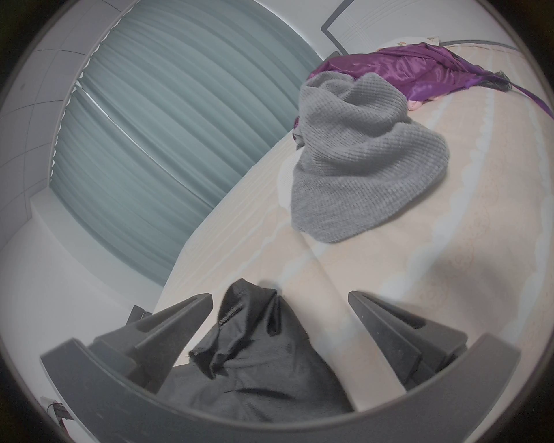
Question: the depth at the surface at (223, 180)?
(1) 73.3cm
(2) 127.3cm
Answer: 2

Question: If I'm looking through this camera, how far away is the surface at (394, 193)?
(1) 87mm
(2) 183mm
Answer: 1

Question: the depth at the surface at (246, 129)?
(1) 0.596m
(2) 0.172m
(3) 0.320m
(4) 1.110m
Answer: 4

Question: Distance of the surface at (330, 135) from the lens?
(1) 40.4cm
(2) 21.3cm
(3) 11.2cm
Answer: 3

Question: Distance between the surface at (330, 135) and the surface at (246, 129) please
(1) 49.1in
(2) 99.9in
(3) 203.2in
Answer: 1

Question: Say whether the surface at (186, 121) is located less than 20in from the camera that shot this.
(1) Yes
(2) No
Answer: 2

